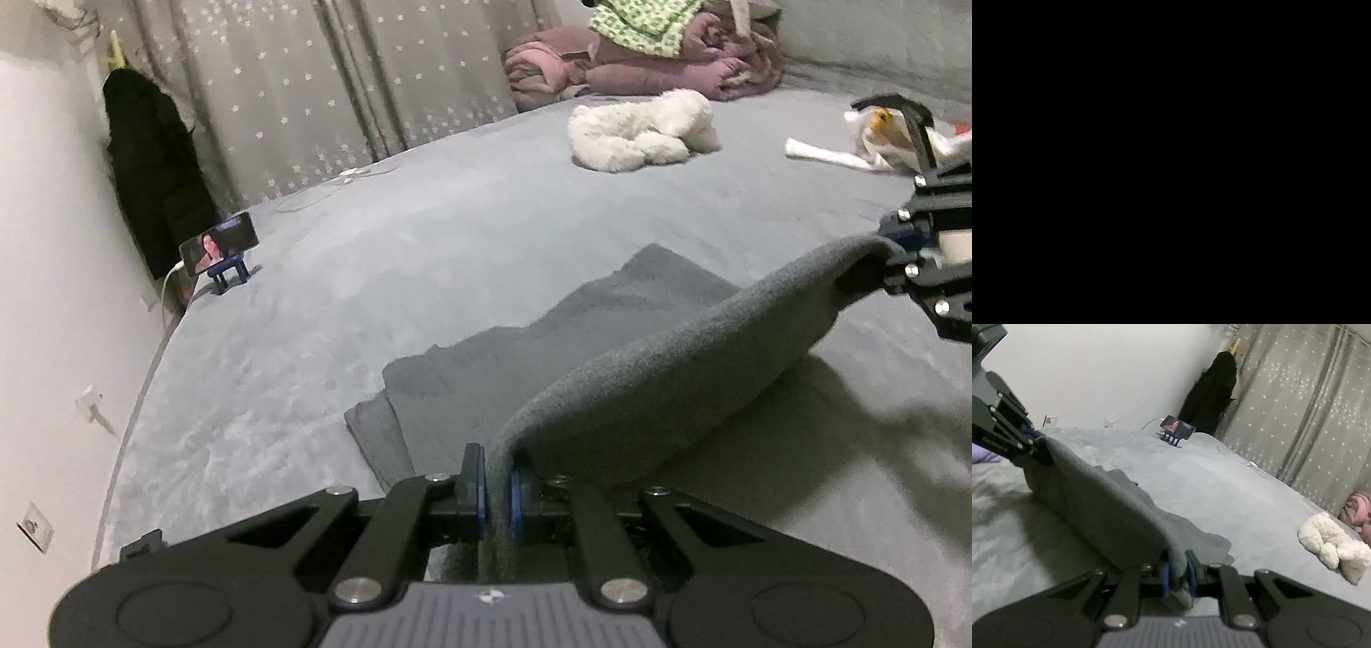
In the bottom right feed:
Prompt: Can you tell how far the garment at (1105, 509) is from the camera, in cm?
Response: The depth is 16.4 centimetres.

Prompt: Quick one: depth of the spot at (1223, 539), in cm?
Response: The spot at (1223, 539) sits about 34.5 centimetres away.

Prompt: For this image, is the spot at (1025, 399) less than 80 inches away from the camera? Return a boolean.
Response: True

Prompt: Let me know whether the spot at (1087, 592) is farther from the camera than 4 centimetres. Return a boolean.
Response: True

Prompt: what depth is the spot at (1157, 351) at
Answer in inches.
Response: About 63.3 inches from the camera.

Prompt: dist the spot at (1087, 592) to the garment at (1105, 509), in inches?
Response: Approximately 4.0 inches.

